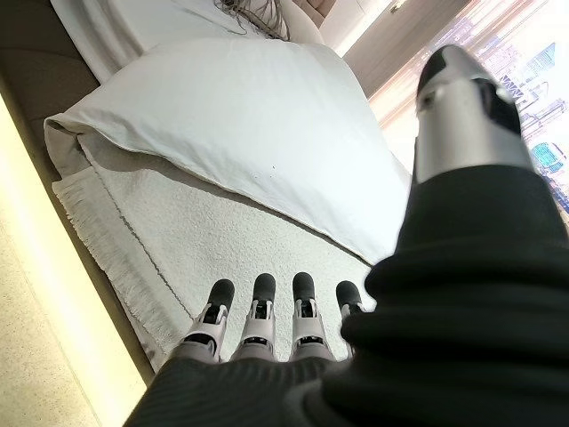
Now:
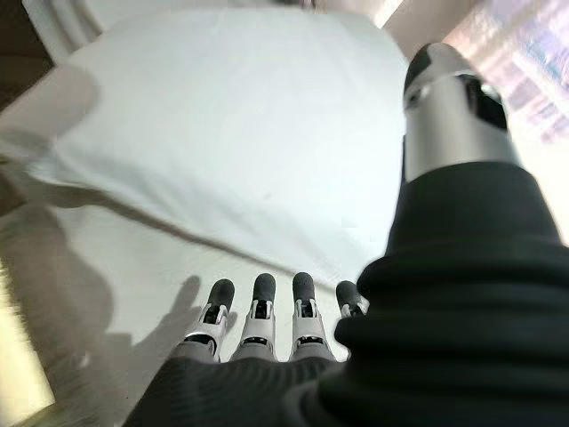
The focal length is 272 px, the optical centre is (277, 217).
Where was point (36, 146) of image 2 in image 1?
[118, 122]
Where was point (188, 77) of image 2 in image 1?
[215, 85]
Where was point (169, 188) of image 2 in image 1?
[210, 156]
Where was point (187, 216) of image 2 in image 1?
[221, 176]
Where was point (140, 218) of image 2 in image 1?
[183, 179]
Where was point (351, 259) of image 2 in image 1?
[327, 213]
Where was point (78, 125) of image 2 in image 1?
[146, 111]
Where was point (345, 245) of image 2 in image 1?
[323, 204]
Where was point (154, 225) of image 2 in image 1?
[194, 184]
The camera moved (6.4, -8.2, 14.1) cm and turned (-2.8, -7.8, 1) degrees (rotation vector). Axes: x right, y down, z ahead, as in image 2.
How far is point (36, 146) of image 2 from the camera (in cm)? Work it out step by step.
Match in image 1: (118, 122)
Lens distortion: small
With the camera's turn undone = (118, 122) rotated by (2.8, 7.8, -1) degrees = (160, 116)
Parallax in x = 160 − 36 = 124 px
Pixels from centre = 160 − 277 = -117 px
Depth = (focal length × move right − pixels from centre × move ahead) ÷ parallax = (272 × 6.4 − (-117) × 14.1) ÷ 124 = (1740.8 − (-1649.7)) ÷ 124 = 3390.5 ÷ 124 = 27.3 cm
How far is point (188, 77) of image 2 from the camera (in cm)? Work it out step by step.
Match in image 1: (215, 85)
Lens distortion: small
With the camera's turn undone = (215, 85) rotated by (2.8, 7.8, -1) degrees = (250, 72)
Parallax in x = 250 − 188 = 62 px
Pixels from centre = 250 − 277 = -27 px
Depth = (focal length × move right − pixels from centre × move ahead) ÷ parallax = (272 × 6.4 − (-27) × 14.1) ÷ 62 = (1740.8 − (-380.7)) ÷ 62 = 2121.5 ÷ 62 = 34.2 cm
